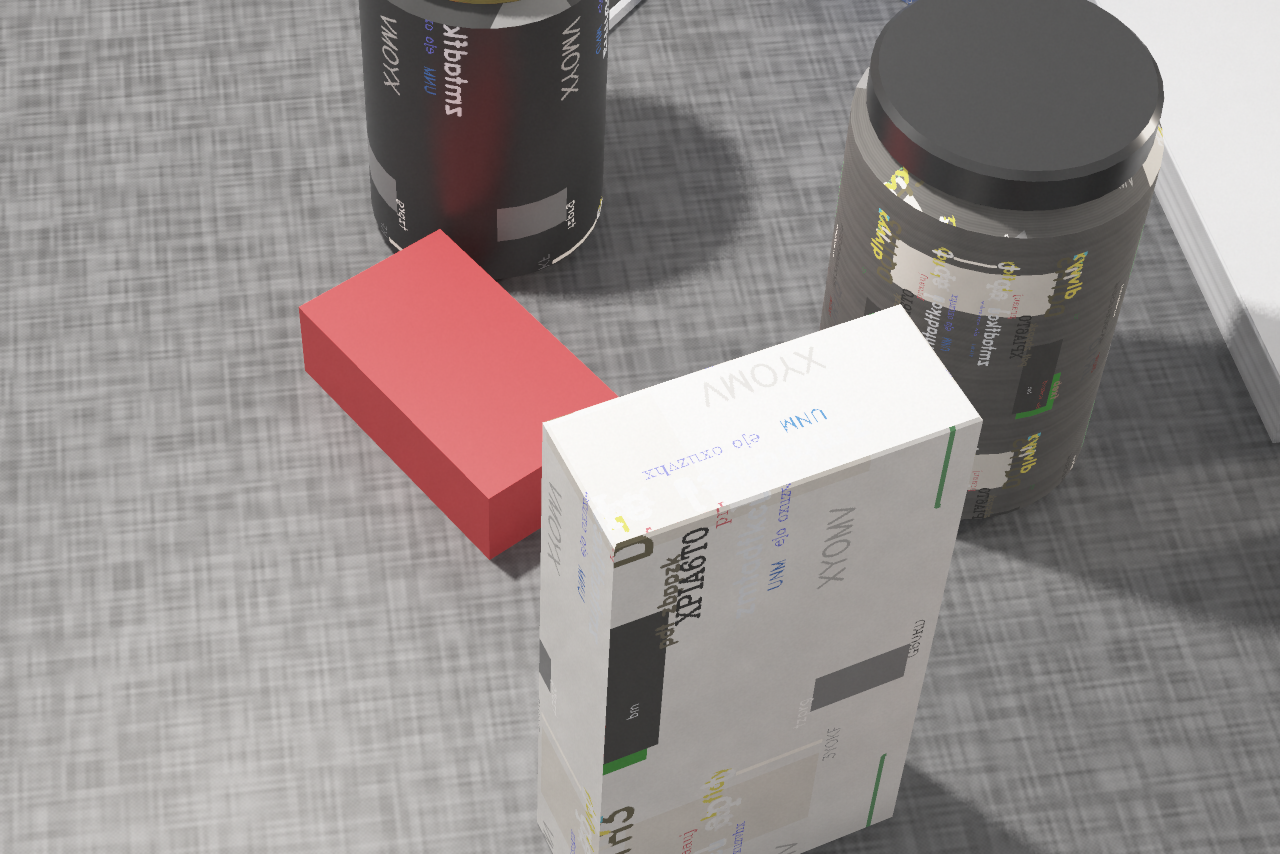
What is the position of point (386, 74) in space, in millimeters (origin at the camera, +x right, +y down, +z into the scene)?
(-79, -110, 767)

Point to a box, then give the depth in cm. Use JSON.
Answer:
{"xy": [746, 594], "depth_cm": 57.5}

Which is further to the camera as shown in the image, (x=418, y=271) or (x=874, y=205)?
(x=418, y=271)

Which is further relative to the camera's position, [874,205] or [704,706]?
[874,205]

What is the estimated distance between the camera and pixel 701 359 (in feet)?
2.652

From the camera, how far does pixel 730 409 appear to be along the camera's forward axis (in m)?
0.563

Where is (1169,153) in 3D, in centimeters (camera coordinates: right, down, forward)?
(18.2, -9.4, 84.8)

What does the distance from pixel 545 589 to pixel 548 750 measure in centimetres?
6.8

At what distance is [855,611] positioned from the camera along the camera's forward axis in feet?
1.981

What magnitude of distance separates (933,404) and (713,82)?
35.1cm

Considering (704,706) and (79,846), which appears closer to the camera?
(704,706)

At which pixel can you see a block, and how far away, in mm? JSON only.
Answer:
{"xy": [449, 382], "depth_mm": 758}

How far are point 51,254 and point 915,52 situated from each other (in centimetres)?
31.2

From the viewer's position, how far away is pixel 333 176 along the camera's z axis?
85.5cm

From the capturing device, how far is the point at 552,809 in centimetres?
67.2

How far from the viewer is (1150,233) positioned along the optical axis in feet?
2.799

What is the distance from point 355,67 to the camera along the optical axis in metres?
0.891

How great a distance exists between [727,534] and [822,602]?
0.051 m

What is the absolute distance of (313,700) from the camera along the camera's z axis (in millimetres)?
718
